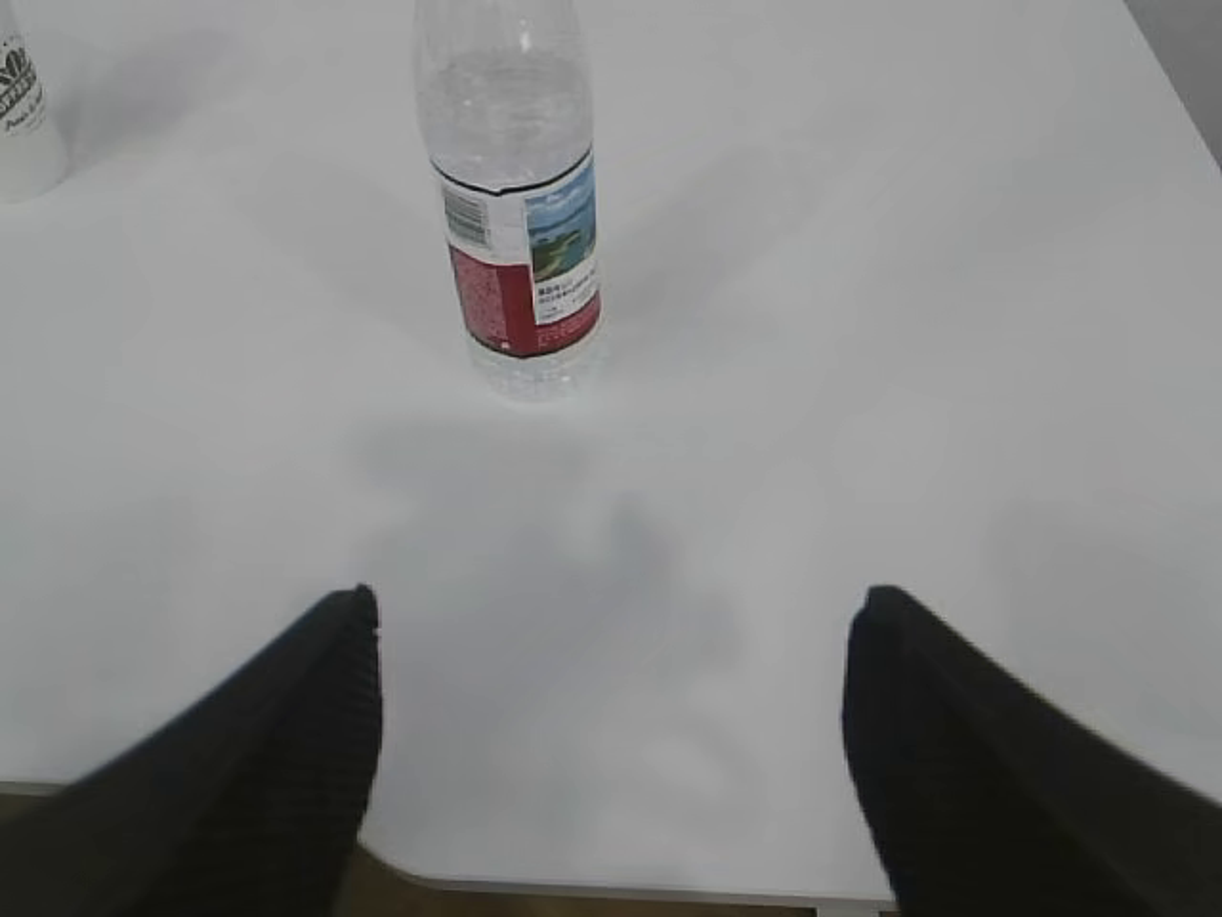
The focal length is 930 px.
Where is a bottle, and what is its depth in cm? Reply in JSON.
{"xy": [503, 81], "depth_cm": 31.1}
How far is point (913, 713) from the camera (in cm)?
9.4
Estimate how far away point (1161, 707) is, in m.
0.34
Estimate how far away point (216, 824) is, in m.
0.07
